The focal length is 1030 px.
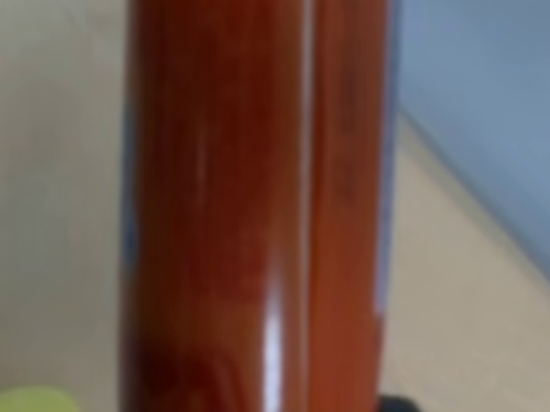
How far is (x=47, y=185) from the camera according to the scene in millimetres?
432

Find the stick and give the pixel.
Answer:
[255,236]

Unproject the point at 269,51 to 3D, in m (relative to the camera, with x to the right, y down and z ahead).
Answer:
(-0.001, -0.014, 0.093)

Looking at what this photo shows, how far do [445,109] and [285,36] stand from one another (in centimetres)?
40.7

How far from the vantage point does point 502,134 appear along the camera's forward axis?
472 millimetres

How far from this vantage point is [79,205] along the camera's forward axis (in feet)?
1.412

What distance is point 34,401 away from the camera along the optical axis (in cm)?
35.9

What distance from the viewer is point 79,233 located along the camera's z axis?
42.3cm

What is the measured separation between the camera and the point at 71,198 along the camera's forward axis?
431 mm

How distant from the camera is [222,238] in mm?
93

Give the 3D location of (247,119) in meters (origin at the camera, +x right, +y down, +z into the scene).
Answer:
(-0.002, -0.008, 0.093)

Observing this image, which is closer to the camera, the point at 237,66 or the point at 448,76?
the point at 237,66

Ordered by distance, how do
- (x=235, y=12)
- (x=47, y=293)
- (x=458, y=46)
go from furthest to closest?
(x=458, y=46), (x=47, y=293), (x=235, y=12)

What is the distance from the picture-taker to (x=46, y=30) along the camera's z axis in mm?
475

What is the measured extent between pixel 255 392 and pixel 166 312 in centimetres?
1.1

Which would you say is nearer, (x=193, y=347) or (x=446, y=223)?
(x=193, y=347)

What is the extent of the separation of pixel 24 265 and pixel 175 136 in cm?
32.9
